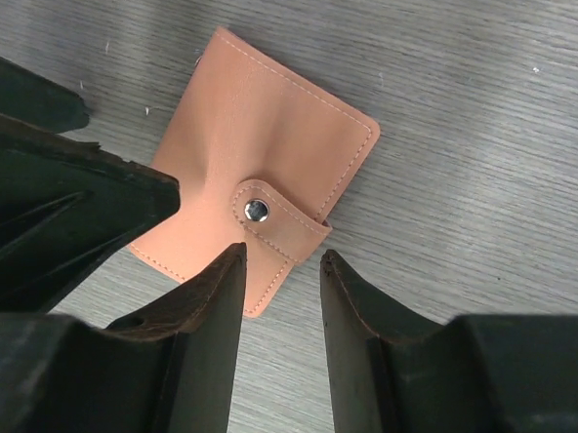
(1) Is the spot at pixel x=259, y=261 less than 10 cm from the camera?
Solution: No.
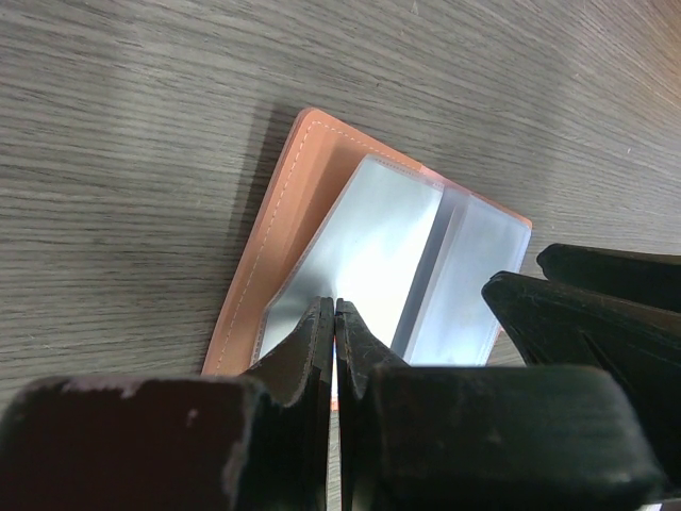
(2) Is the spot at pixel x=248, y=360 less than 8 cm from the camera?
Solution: No.
